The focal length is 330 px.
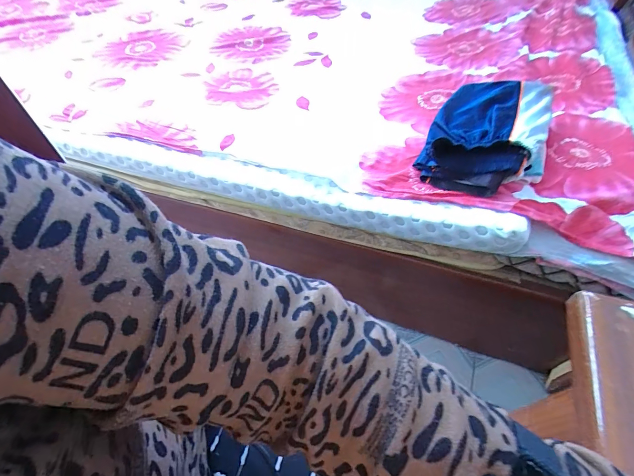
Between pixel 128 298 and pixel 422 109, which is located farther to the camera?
pixel 422 109

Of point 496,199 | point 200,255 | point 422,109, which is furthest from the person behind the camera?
point 422,109

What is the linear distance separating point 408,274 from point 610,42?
80.0cm

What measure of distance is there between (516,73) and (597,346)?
0.809m

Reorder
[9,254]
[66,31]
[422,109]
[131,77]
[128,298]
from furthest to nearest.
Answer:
[66,31]
[131,77]
[422,109]
[128,298]
[9,254]

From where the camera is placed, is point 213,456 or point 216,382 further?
point 213,456

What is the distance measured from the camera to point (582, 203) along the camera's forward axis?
0.538m

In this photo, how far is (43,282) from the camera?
11.1cm

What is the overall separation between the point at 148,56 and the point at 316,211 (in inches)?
32.08

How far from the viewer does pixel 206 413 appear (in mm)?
148

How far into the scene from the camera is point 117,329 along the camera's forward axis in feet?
0.412

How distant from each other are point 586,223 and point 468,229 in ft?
0.613

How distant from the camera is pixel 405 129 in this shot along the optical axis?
73.8 cm

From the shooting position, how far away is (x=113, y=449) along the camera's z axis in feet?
0.562

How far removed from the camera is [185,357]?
0.136m

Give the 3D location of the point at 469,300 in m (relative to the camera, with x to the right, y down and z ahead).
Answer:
(0.318, 0.131, 0.687)

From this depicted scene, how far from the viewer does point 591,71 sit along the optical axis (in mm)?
777

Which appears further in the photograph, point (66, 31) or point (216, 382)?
point (66, 31)

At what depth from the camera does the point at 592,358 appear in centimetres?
22.2

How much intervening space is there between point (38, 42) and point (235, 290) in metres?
1.425

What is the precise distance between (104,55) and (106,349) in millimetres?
1236

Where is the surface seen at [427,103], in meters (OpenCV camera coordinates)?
(0.259, -0.316, 0.773)

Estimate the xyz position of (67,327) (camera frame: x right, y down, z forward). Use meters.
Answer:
(-0.088, 0.032, 0.116)
